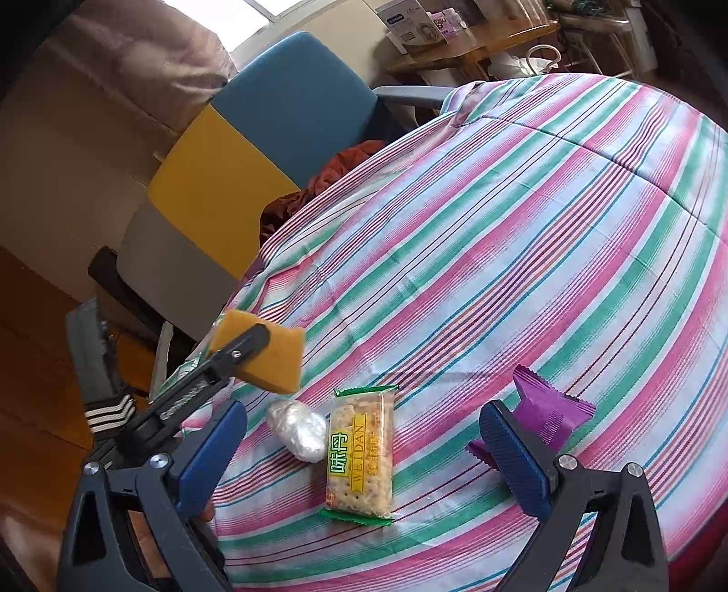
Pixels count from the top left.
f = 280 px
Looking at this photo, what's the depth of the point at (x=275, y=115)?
23.9 inches

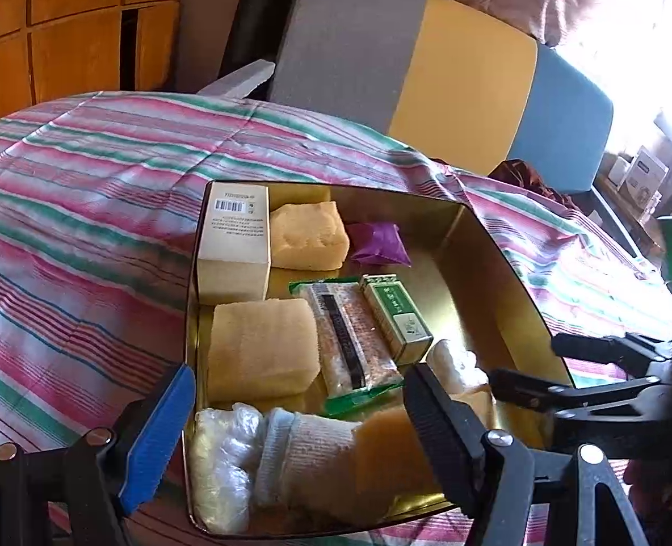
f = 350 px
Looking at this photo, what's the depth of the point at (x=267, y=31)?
33.7 inches

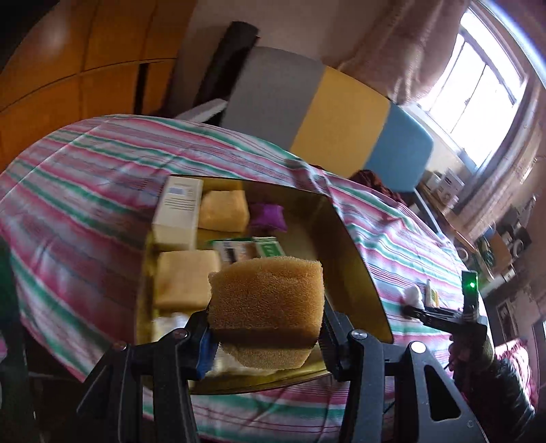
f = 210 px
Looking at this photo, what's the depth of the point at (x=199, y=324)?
3.3 inches

